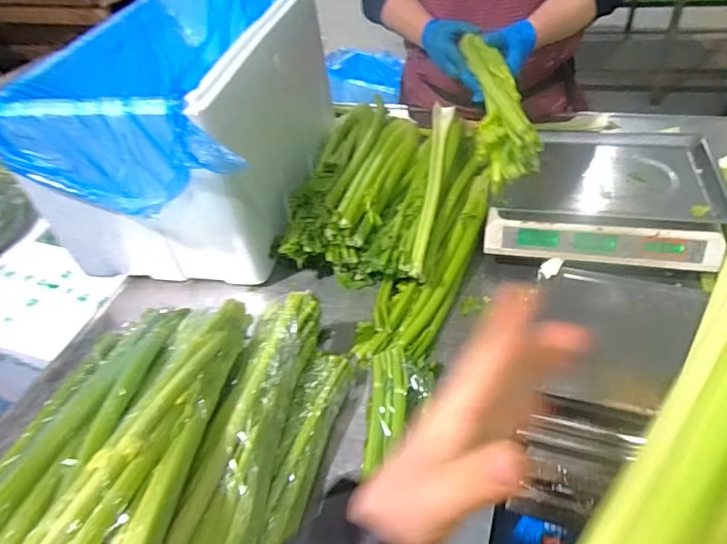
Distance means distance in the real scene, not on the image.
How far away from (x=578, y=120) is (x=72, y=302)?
4.173 ft

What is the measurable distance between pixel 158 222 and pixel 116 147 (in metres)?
0.120

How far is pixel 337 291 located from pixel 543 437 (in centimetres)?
44.3

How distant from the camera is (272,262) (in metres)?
0.850

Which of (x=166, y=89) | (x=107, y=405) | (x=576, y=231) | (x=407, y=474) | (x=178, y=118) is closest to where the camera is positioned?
(x=407, y=474)

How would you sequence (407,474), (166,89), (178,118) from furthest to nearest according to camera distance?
(166,89) → (178,118) → (407,474)

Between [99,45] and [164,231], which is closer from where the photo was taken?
[164,231]

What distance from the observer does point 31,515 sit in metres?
0.462

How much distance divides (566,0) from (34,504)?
990 mm

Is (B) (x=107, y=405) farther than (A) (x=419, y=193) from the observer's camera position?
No

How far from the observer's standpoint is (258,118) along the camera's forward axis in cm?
75.1

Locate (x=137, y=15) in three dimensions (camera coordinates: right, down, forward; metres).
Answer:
(-0.407, -0.465, 0.958)

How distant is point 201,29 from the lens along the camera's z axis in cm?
105.5

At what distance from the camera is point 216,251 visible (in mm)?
811

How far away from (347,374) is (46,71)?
24.96 inches

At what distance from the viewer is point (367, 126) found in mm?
999

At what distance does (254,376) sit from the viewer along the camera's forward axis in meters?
0.596

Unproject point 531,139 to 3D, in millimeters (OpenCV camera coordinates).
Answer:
(204, -160, 612)

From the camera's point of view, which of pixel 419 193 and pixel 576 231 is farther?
pixel 419 193

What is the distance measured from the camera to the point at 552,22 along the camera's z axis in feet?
2.839

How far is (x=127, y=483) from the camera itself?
1.498 feet

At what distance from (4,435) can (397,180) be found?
691 millimetres

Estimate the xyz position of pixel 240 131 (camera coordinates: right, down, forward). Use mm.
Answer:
(-163, -189, 702)
